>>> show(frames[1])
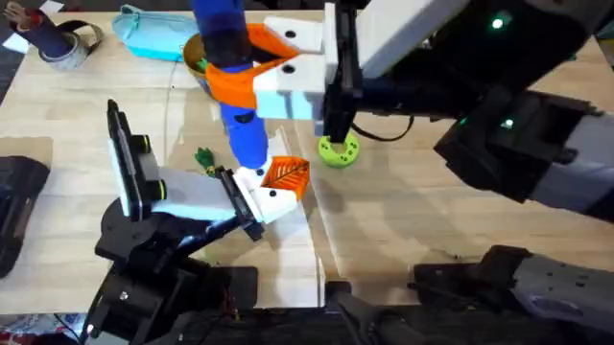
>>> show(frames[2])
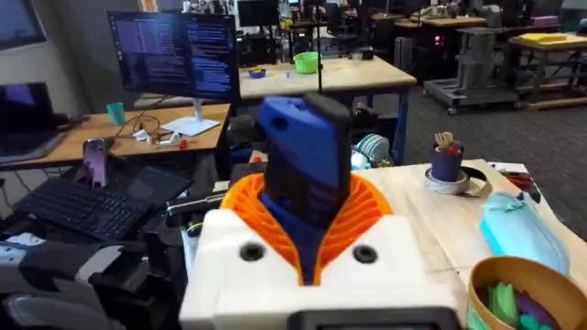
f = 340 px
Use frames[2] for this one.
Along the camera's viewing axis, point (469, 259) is 551 millimetres out.
